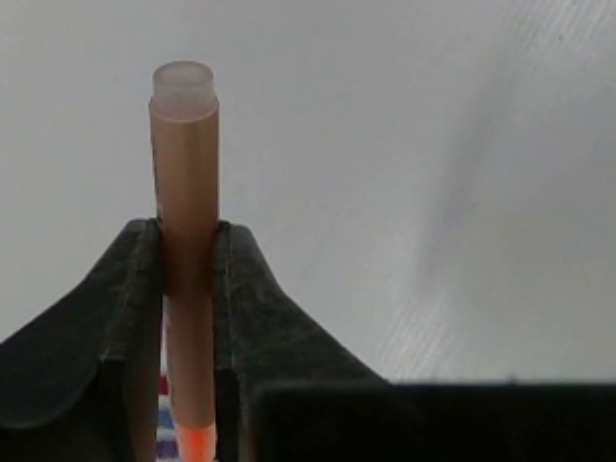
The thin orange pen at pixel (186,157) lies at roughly 13.2cm from the camera.
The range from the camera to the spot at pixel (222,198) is 37.7cm.
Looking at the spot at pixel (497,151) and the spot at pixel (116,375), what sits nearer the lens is the spot at pixel (116,375).
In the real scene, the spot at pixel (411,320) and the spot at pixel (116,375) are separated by 28.5cm, point to point.
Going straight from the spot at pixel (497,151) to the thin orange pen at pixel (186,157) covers 23.4cm.
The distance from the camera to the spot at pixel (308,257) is 36.7cm.
